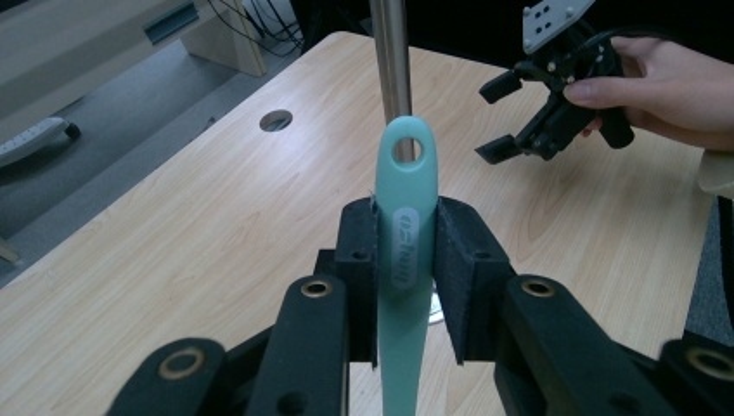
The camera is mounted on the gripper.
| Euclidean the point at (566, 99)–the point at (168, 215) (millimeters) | 444 |
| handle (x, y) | (407, 200) |
